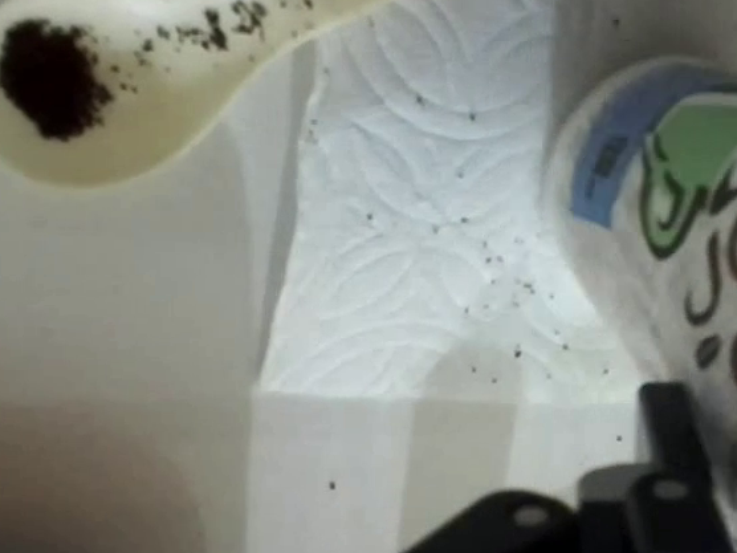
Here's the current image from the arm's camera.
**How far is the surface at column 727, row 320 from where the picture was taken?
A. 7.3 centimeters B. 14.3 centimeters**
B

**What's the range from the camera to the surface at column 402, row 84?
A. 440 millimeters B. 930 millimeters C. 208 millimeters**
C

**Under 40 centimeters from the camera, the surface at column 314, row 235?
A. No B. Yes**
B

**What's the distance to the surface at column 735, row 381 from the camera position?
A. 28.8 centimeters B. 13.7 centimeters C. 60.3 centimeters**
B

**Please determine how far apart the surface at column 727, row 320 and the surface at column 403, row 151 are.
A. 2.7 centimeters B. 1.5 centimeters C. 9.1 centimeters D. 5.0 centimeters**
C

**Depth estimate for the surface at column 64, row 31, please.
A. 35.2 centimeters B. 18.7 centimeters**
B

